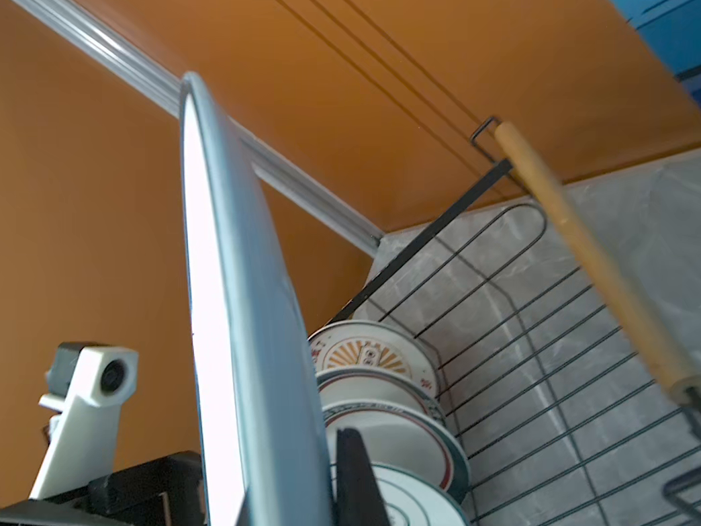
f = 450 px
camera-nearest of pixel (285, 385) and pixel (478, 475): pixel (285, 385)
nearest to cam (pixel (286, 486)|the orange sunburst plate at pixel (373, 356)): pixel (286, 486)
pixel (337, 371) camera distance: 527 millimeters
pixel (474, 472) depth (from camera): 519 millimeters
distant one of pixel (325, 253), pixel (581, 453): pixel (325, 253)
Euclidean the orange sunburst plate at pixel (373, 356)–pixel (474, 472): 149 millimeters
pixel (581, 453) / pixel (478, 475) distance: 114 millimeters
